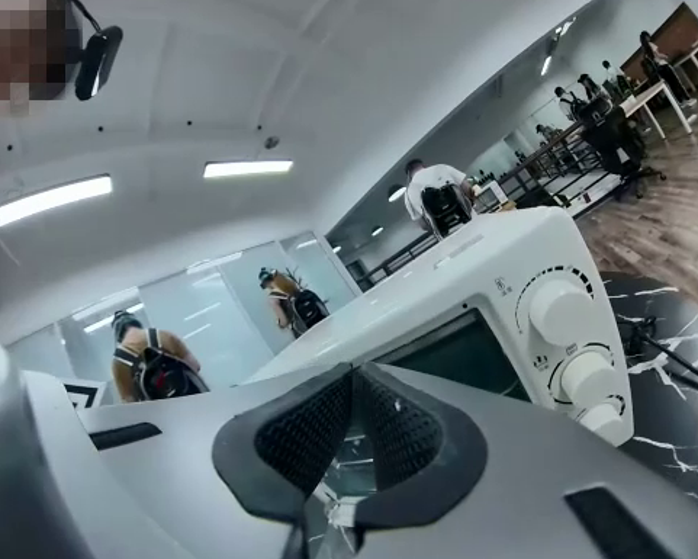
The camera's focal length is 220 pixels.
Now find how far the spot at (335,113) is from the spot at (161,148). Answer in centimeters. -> 244.7 cm
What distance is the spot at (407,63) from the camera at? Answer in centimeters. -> 210.7 cm
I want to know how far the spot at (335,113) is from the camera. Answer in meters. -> 2.769 m
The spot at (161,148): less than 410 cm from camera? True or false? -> True
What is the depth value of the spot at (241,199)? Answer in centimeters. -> 327.7 cm
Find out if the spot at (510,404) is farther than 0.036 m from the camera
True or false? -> True
